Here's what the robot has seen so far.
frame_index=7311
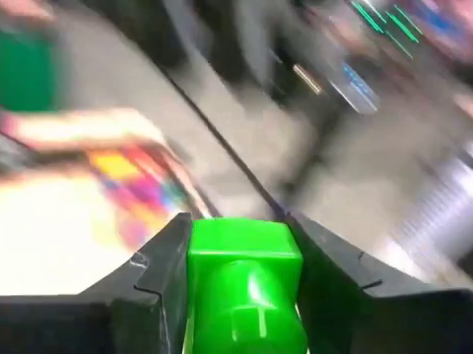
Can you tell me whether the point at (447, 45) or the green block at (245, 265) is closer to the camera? The green block at (245, 265).
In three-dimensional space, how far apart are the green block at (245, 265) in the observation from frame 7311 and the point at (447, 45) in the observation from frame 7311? 3428 millimeters.
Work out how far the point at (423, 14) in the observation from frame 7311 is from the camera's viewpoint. 2692 millimeters.
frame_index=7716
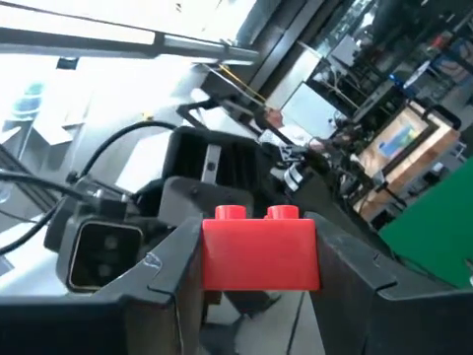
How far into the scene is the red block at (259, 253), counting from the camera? 92 millimeters.
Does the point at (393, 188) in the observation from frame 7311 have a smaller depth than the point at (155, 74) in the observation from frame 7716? Yes.
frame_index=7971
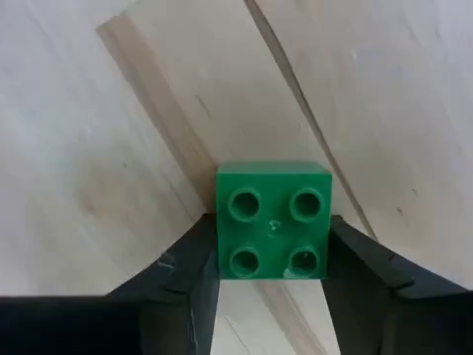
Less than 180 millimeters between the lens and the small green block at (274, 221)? Yes.
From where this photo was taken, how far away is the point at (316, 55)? 101 millimeters.
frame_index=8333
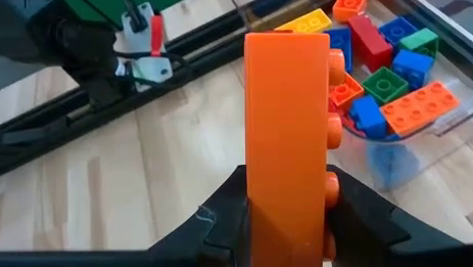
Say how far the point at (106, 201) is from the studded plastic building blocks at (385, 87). 322 millimeters.
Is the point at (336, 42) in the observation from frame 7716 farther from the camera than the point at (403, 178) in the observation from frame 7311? Yes.
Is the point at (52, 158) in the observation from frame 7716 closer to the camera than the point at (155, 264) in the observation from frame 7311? No.
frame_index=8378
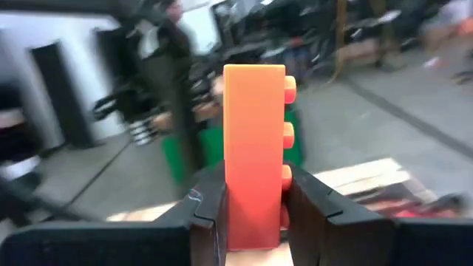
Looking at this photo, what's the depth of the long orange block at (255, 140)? 78 millimeters.
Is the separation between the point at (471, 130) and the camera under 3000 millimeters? Yes.
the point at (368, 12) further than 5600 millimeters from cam No.
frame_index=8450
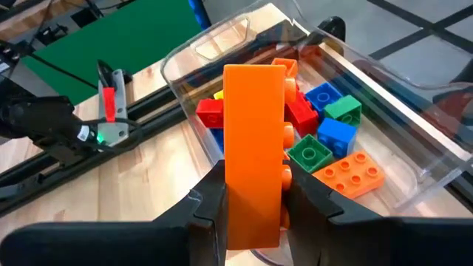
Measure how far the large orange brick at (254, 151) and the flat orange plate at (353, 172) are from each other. 177 millimeters.
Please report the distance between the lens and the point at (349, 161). 224 millimeters.
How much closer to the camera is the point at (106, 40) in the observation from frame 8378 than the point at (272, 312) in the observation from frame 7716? 773 millimeters.
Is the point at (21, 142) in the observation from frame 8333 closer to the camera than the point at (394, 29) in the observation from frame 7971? No.
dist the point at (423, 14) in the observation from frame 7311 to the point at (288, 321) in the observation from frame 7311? 3314 millimeters.
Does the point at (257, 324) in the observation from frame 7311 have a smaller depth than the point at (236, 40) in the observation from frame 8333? Yes.
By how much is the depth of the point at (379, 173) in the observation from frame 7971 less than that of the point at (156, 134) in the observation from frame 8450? 258 millimeters.
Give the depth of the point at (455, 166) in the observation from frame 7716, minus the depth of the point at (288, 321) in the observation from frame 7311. 1265 millimeters.
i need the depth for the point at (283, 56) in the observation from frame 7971 102 millimeters.
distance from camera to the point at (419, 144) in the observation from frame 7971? 105 millimeters.
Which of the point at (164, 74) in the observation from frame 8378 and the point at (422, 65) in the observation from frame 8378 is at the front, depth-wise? The point at (164, 74) in the observation from frame 8378.
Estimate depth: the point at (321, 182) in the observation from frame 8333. 79 millimeters.
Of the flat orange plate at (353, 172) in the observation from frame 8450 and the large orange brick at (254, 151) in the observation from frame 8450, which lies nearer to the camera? The large orange brick.
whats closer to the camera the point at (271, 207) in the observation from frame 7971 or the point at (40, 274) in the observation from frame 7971 The point at (271, 207) in the observation from frame 7971.
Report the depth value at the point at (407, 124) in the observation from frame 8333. 284 millimeters.
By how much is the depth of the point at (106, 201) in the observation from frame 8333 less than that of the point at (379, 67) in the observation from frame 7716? 3571 millimeters.
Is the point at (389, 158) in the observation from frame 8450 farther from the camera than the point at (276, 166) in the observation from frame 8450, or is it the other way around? The point at (389, 158) in the observation from frame 8450.
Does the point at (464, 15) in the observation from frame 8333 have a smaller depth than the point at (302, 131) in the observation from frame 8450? No.
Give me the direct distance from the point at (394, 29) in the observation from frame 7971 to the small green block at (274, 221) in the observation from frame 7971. 71 millimeters.
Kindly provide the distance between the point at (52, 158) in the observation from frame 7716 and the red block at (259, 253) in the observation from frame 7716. 2910 millimeters.
